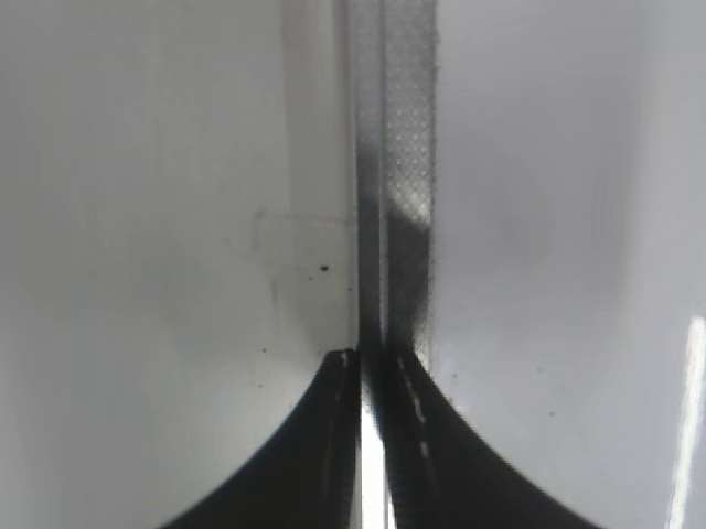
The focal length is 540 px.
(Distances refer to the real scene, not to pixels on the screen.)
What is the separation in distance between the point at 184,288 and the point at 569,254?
0.262 feet

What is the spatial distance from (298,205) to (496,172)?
0.132 ft

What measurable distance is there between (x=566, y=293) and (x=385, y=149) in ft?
0.163

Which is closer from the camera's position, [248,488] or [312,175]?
[248,488]

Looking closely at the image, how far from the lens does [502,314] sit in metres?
0.116

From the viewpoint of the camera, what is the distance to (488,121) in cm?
10.5

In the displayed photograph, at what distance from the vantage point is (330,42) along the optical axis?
0.098m

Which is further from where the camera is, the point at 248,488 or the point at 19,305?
the point at 19,305

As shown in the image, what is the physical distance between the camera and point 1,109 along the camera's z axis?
0.098 meters

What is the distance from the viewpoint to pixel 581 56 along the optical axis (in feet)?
0.335

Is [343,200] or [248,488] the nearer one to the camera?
[248,488]

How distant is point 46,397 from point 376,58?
9.8 centimetres

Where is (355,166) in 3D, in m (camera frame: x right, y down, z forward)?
(0.001, -0.016, 0.106)

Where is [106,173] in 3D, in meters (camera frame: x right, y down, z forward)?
(-0.046, -0.014, 0.103)

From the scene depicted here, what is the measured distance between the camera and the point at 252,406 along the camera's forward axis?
121 millimetres

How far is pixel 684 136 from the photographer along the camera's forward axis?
109 mm

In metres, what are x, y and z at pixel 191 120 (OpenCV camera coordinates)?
(-0.030, -0.023, 0.101)

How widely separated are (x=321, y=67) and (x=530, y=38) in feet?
0.126

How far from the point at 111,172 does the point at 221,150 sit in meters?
0.021

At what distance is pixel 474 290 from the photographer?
0.376 feet

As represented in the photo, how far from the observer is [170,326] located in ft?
0.373
